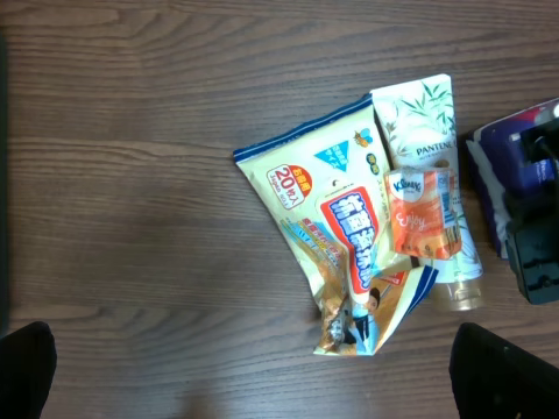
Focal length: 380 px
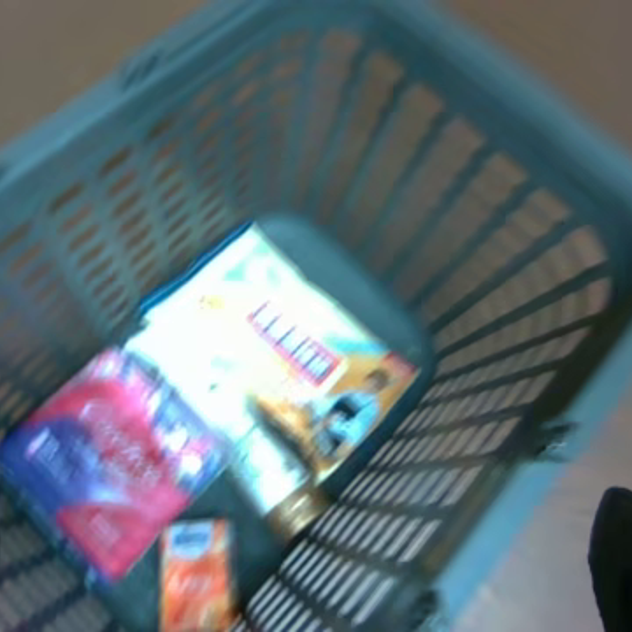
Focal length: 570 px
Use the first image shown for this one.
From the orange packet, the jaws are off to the left as seen in the photo.
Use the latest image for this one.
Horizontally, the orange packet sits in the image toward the left.
